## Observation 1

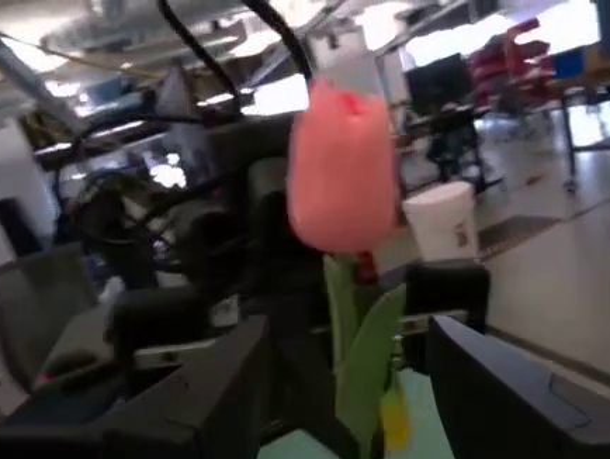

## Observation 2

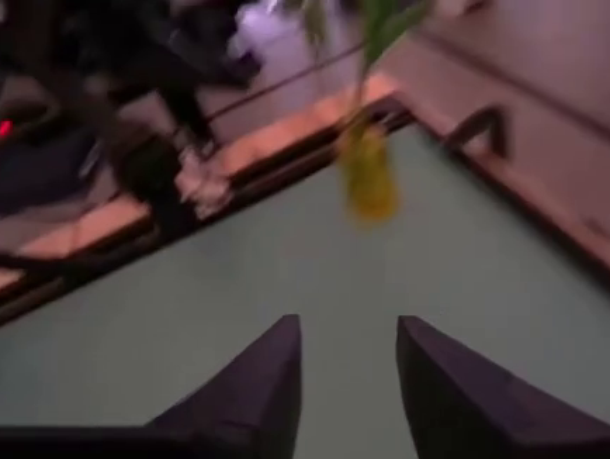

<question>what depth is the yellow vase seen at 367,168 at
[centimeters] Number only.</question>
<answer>51.9</answer>
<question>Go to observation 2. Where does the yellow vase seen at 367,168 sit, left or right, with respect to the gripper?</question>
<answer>right</answer>
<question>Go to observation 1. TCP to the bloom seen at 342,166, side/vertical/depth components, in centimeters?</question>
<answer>0.3 left, 3.8 up, 1.2 forward</answer>
